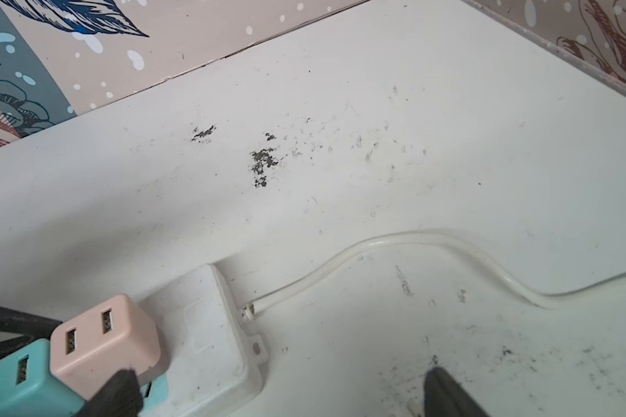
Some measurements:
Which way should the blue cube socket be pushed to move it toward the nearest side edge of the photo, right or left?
left
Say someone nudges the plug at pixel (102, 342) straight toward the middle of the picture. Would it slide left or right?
right
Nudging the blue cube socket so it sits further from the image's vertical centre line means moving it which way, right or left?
left
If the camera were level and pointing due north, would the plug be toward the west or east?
west
